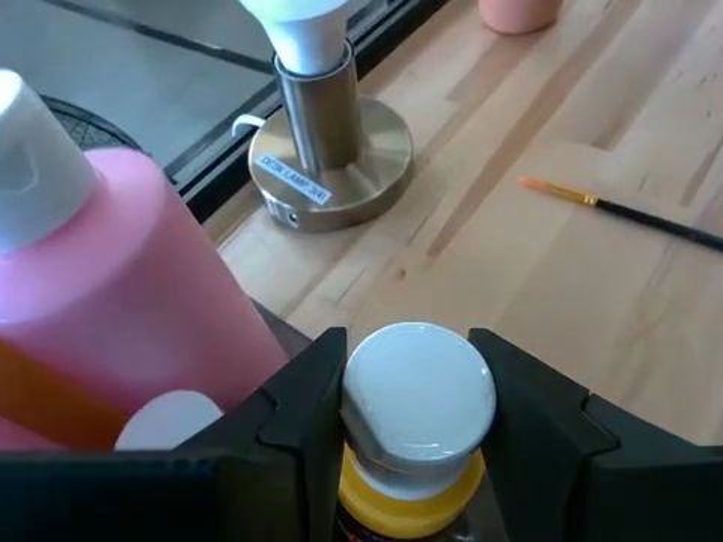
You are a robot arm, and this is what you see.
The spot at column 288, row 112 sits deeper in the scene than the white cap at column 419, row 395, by 6.7 in.
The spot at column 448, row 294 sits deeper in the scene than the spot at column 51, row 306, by 5.7 in.
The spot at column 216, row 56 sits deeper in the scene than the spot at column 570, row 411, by 87.9 in.
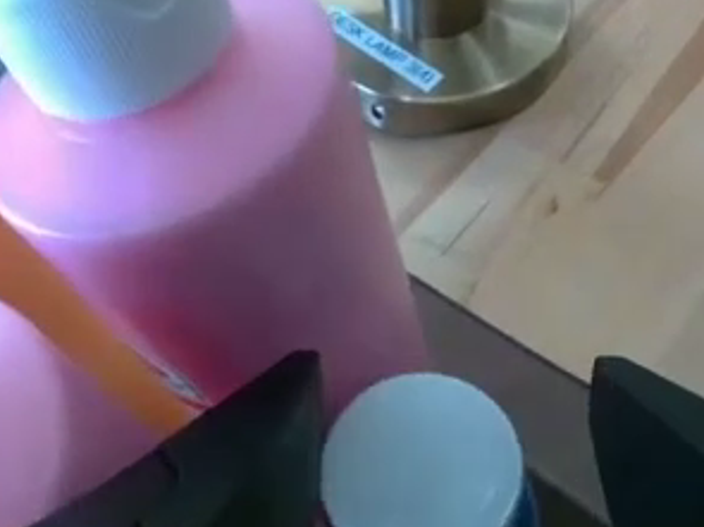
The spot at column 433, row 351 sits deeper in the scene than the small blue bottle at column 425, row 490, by 5.1 in.
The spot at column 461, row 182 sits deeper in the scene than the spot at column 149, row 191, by 6.9 in.
